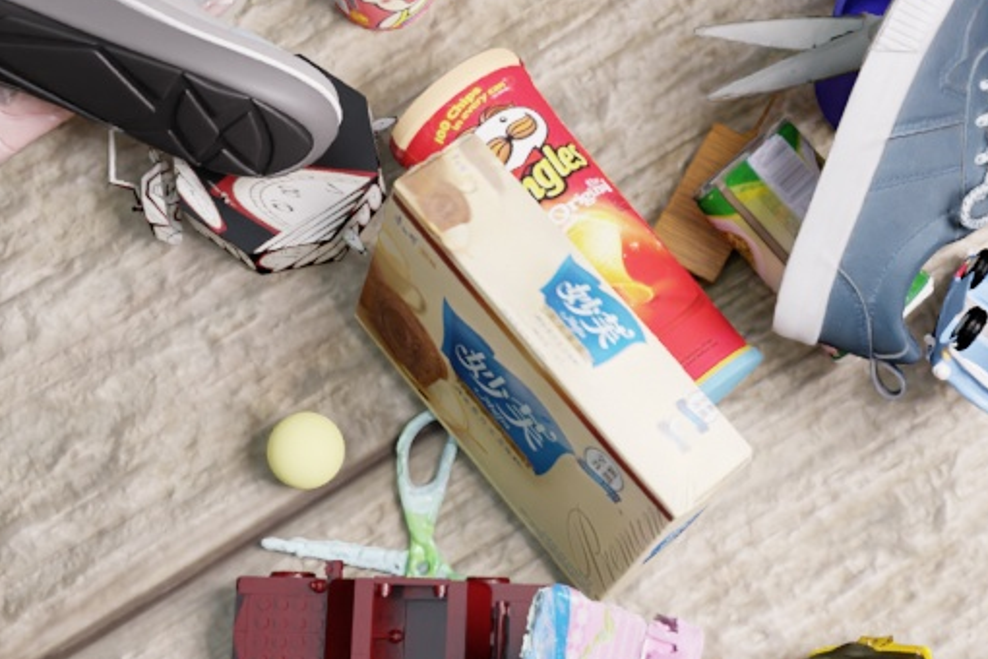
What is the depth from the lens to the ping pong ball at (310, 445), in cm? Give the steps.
Edge pixels: (264, 450), (346, 450)
Real size across the line of sight ≈ 4.3 cm
Size in pixels = 346 − 264 = 82 px
Focal length ≈ 1780 px
Distance from the camera = focal length × real size / size in pixels = 1780 × 4.3 / 82 = 93.3 cm
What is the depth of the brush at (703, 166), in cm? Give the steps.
Edge pixels: (779, 101), (685, 269)
Real size across the line of sight ≈ 10.6 cm
Size in pixels = √((779 − 685)² + (269 − 101)²) = 193 px
Distance from the camera = focal length × real size / size in pixels = 1780 × 10.6 / 193 = 97.8 cm
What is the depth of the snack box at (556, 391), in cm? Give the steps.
Edge pixels: (390, 187), (680, 531)
Real size across the line of sight ≈ 22.2 cm
Size in pixels = √((680 − 390)² + (531 − 187)²) = 450 px
Distance from the camera = focal length × real size / size in pixels = 1780 × 22.2 / 450 = 87.8 cm
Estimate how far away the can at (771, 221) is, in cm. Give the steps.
Edge pixels: (752, 140), (906, 315)
Real size across the line of sight ≈ 12.2 cm
Size in pixels = √((906 − 752)² + (315 − 140)²) = 233 px
Distance from the camera = focal length × real size / size in pixels = 1780 × 12.2 / 233 = 93.2 cm
